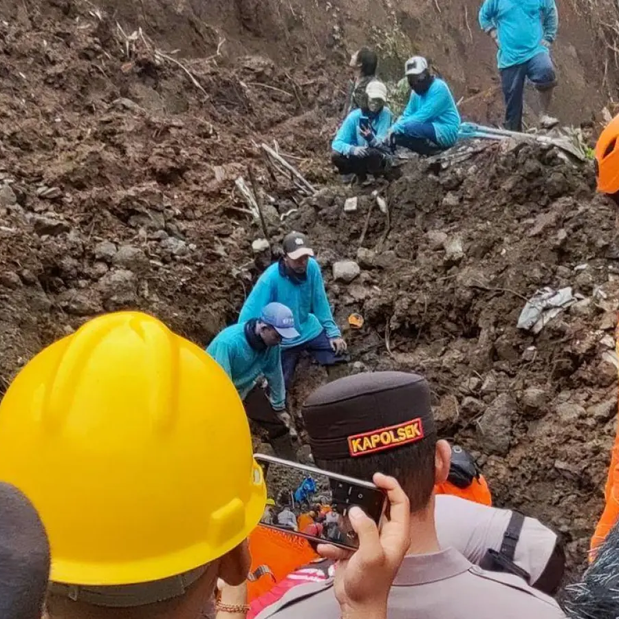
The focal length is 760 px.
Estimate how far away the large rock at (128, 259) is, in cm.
649.2
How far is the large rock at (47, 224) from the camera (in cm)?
629.7
